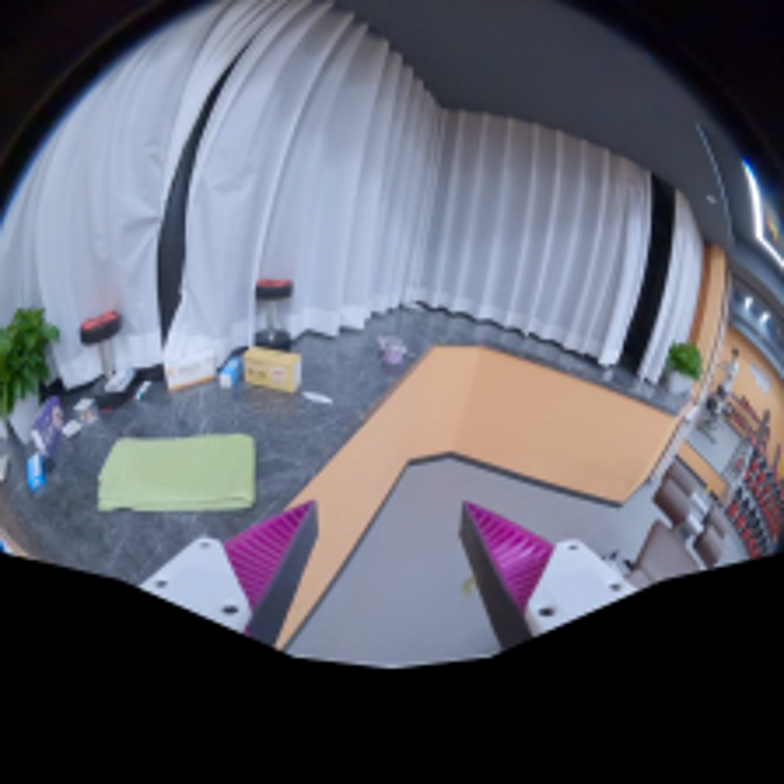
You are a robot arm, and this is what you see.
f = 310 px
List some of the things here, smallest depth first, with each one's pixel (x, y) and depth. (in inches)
1. green folded towel: [204, 470]; 20.4 in
2. white cardboard box: [190, 372]; 31.6 in
3. blue and white package: [229, 376]; 32.9 in
4. yellow cardboard box: [267, 369]; 33.6 in
5. black stool with red seat: [271, 292]; 38.1 in
6. white curtain: [533, 229]; 64.9 in

